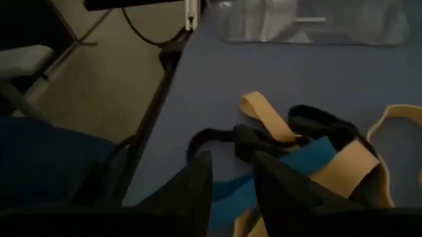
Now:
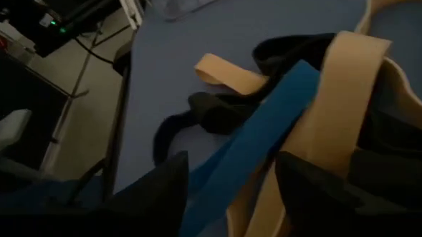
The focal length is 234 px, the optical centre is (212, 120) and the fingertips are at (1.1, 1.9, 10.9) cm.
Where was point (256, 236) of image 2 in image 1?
out of view
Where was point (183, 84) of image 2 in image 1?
[223, 104]
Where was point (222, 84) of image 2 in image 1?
[258, 120]
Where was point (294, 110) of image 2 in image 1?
[310, 165]
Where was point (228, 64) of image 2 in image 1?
[271, 110]
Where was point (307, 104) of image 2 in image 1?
[321, 167]
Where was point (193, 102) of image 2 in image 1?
[236, 129]
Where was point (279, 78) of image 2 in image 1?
[306, 140]
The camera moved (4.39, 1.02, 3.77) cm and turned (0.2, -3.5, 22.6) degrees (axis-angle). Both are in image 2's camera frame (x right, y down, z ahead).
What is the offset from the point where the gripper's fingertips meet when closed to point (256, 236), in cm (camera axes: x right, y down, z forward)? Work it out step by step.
In image 1: out of view, so can't triangulate
Depth by eye ≈ 10.7 cm
Right of the camera = (x - centre x) * depth / focal length = (256 - 212) * 10.7 / 234 = 2.0 cm
Down from the camera = (y - centre y) * depth / focal length = (236 - 120) * 10.7 / 234 = 5.3 cm
From the fingertips = (right, down, depth) - fingertips = (2.0, 5.3, 10.7) - (1.1, 1.9, 10.9) = (0.9, 3.4, -0.2) cm
Between the fingers? no
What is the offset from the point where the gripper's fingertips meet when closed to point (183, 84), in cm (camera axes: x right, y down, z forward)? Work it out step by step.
In image 1: (223, 104)
Lens distortion: small
With the camera's turn undone = (223, 104) rotated by (-0.2, 3.5, -22.6) degrees = (230, 99)
Shift in x = 230 - 183 = 47 px
Pixels from centre = 230 - 212 = 18 px
Depth = (focal length * move right - pixels from centre * move ahead) / shift = (234 * 4.39 - 18 * 3.77) / 47 = (1027.26 - 67.86) / 47 = 959.4 / 47 = 20.4 cm
Right of the camera = (x - centre x) * depth / focal length = (183 - 212) * 20.4 / 234 = -2.5 cm
Down from the camera = (y - centre y) * depth / focal length = (84 - 120) * 20.4 / 234 = -3.1 cm
From the fingertips = (right, down, depth) - fingertips = (-2.5, -3.1, 20.4) - (1.1, 1.9, 10.9) = (-3.6, -5.0, 9.5) cm
Between the fingers? no
